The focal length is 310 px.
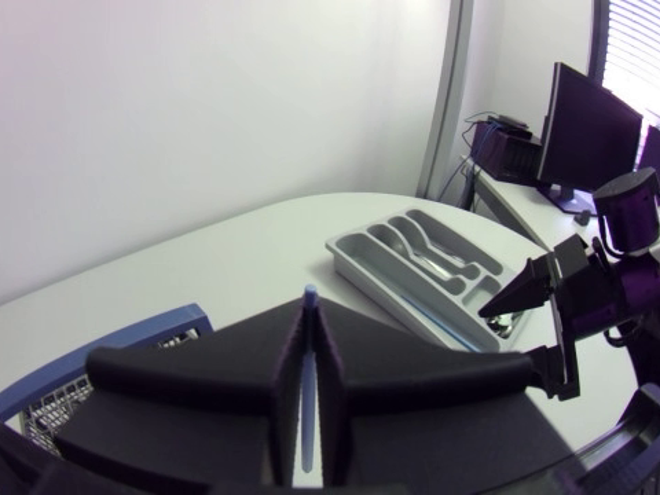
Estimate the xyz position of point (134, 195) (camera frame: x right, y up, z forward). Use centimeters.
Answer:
(-37.4, 9.4, 50.6)

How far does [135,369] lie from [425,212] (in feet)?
2.340

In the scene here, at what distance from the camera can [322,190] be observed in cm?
90.8

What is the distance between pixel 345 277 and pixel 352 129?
0.506m

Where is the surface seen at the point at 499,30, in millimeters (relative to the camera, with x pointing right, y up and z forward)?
(1130, 1350, 1422)

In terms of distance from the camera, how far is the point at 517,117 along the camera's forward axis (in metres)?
1.621

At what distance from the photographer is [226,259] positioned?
572 mm

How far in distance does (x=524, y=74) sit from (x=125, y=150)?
2106 mm

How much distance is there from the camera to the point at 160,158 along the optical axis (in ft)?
1.684

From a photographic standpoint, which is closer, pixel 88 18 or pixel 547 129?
pixel 88 18

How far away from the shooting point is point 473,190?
133.5 centimetres

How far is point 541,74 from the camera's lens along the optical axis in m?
1.385

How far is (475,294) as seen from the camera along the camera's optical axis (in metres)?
0.542

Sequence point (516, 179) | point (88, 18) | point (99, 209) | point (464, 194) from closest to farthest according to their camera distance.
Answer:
1. point (88, 18)
2. point (99, 209)
3. point (516, 179)
4. point (464, 194)

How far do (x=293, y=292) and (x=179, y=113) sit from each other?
1.291 feet

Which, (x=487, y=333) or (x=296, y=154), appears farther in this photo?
(x=296, y=154)

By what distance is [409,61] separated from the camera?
901 millimetres

